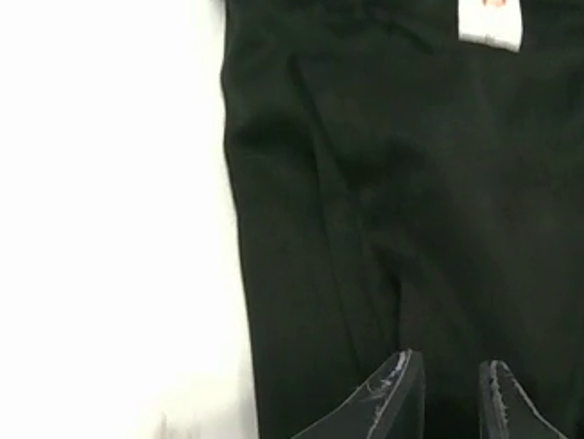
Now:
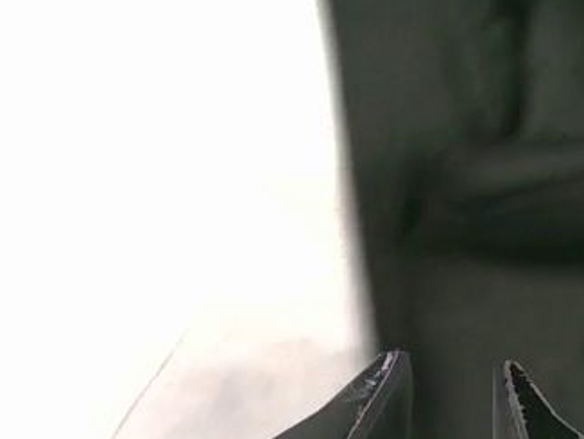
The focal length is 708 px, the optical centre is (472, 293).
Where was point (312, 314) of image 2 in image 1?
out of view
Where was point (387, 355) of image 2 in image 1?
on the gripper
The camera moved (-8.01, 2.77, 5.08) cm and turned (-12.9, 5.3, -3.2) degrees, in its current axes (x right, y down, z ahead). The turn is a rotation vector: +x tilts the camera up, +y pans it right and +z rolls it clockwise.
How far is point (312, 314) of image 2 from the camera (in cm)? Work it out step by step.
In image 1: out of view, so can't triangulate
Depth ≈ 18.8 cm
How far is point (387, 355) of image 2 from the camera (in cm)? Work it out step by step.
In image 1: it moves with the camera, so can't triangulate
Depth ≈ 14.3 cm
